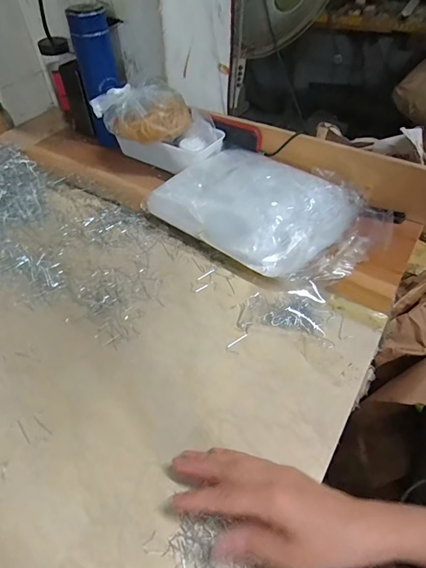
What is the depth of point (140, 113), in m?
0.59
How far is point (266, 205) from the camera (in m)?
0.54
